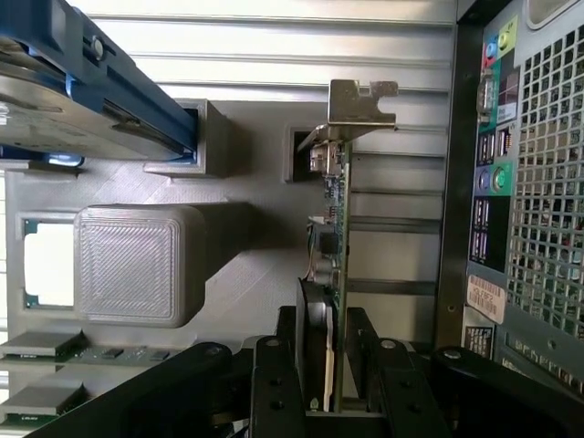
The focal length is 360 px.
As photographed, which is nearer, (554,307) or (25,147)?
(554,307)

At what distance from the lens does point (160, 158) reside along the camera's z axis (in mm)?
195

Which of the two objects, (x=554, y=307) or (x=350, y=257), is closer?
(x=554, y=307)

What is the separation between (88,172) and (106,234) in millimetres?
172

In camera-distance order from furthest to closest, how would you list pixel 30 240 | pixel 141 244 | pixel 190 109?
pixel 30 240
pixel 190 109
pixel 141 244

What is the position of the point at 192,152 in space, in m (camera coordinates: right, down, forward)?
(-0.051, -0.036, 0.186)

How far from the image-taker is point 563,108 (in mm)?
135

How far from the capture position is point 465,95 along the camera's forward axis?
0.20m

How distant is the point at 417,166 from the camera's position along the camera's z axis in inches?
8.79

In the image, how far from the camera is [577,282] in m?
0.12

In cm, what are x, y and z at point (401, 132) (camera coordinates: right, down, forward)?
(6.9, -5.6, 22.3)

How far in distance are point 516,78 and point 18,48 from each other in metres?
0.19

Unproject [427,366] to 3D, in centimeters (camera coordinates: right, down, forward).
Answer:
(3.9, 4.1, 10.3)

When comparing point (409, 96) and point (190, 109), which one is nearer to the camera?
point (190, 109)

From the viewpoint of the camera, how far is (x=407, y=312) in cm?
22.9

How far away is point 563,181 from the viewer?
5.27 inches

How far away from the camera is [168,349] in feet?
0.75

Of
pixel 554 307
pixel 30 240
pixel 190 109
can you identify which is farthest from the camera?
pixel 30 240

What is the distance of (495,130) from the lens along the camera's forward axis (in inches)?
7.22

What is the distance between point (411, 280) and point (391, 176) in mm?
67

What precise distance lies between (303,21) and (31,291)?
23.5 cm

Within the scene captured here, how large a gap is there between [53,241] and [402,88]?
0.23 metres

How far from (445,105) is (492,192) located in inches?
2.66
